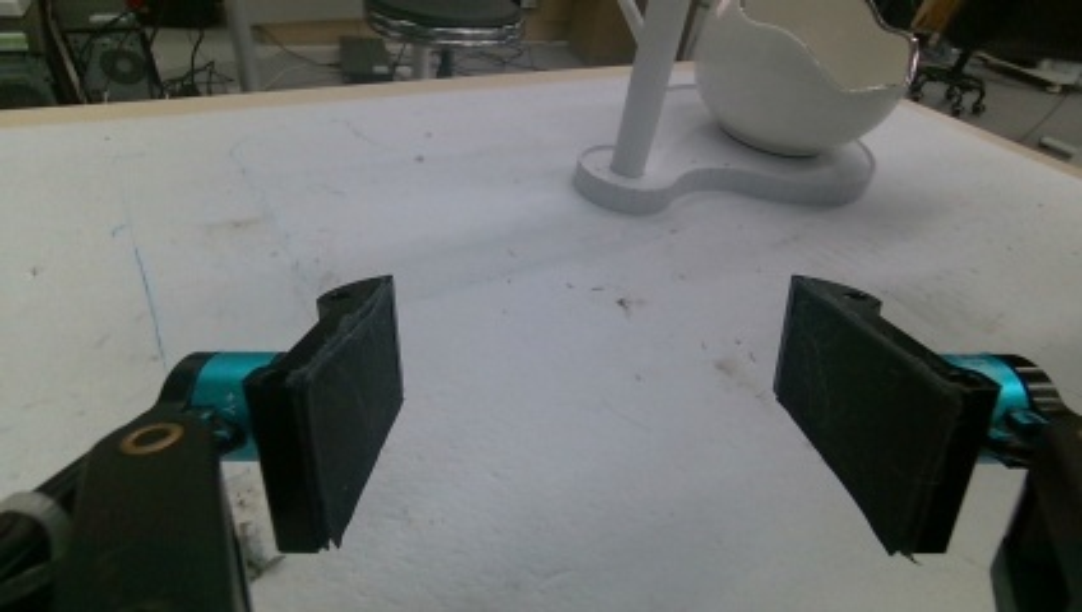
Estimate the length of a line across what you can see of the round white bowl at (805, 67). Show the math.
Physical size ≈ 13.2 cm
Edges: (697, 77), (909, 77)
Apparent size = 909 − 697 = 212 px
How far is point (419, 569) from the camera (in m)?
0.149
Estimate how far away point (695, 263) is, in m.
0.280
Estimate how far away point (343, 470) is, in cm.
7.8
